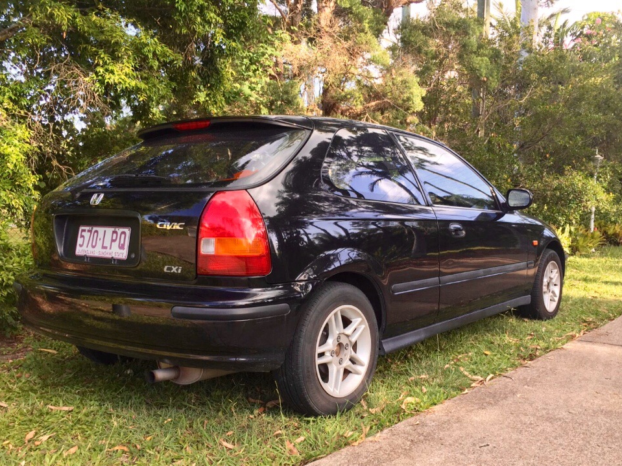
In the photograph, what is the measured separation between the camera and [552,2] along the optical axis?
1639cm

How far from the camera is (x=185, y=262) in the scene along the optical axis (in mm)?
2520

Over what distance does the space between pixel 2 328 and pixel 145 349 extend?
102 inches

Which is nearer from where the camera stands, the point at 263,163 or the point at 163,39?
the point at 263,163

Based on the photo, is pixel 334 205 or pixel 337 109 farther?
pixel 337 109

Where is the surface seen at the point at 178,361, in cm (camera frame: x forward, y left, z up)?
(256, 59, -58)

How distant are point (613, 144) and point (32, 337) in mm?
14727

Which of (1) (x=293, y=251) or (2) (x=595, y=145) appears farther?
(2) (x=595, y=145)

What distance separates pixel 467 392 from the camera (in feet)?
10.9

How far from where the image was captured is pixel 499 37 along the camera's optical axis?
14185 mm

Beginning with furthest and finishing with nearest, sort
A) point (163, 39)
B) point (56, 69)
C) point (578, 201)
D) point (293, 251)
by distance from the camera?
1. point (578, 201)
2. point (163, 39)
3. point (56, 69)
4. point (293, 251)

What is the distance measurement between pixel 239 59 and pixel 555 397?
216 inches

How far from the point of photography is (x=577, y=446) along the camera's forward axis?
8.60 feet

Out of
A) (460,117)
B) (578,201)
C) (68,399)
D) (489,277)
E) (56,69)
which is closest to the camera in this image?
(68,399)

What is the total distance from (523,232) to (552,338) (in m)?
0.87

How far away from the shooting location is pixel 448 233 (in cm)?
367

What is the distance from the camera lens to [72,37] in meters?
5.65

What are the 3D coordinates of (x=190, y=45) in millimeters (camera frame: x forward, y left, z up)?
(6297, 1331, 2069)

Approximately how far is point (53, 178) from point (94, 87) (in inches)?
40.5

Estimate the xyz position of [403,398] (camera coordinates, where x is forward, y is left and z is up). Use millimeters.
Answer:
(3144, -507, -910)

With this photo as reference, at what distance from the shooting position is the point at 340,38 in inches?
488

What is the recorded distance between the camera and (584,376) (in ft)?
11.9

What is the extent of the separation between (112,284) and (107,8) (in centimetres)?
409
